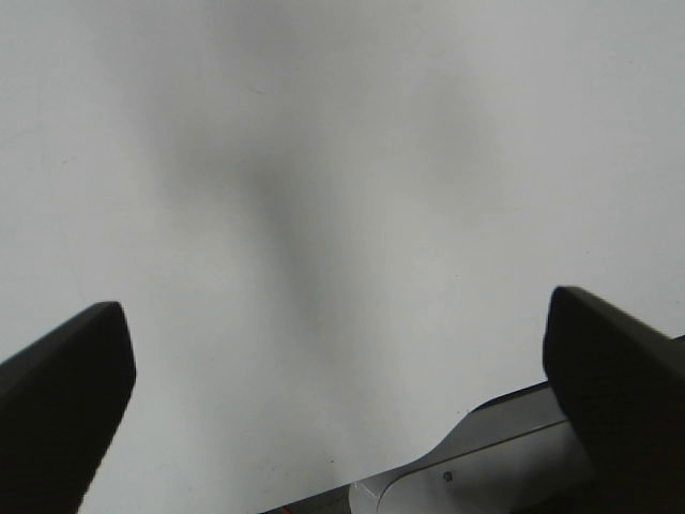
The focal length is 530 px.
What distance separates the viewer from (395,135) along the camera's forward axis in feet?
0.92

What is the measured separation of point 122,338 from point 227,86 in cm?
17.3

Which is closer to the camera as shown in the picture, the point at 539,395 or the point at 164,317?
the point at 164,317

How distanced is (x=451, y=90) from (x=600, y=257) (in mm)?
136

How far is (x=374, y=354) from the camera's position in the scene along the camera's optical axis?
30.8cm

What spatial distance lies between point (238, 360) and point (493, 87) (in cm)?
20.3

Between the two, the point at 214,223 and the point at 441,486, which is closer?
the point at 214,223

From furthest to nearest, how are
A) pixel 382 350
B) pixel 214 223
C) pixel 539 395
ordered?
pixel 539 395 > pixel 382 350 > pixel 214 223

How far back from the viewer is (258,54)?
0.852ft

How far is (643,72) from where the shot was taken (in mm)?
290

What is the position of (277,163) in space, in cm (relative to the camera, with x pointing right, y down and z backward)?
(-3.3, -3.6, -27.4)

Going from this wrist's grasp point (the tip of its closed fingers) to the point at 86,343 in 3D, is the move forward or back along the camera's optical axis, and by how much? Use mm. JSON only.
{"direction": "back", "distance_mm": 19}

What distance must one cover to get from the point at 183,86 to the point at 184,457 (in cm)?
20.5

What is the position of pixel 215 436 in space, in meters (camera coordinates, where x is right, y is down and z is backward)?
(-0.071, 0.116, -0.305)

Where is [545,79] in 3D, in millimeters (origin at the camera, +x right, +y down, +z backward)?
(109, -82, -283)

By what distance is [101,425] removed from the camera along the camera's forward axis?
0.11 m

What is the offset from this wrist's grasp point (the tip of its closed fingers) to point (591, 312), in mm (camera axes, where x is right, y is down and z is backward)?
(49, -16, 17)

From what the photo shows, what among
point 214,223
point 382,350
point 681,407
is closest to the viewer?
point 681,407

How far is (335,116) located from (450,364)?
0.16m

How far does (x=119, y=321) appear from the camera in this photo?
11.6 centimetres

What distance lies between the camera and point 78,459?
0.10m

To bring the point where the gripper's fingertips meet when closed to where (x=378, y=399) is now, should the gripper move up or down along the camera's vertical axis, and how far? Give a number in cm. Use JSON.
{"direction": "down", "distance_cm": 6.8}

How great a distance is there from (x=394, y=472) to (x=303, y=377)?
0.10 meters

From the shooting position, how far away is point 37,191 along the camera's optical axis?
0.26 m

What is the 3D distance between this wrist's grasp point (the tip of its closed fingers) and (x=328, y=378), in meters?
0.19

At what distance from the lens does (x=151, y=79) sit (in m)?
0.26

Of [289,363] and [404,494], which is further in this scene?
[404,494]
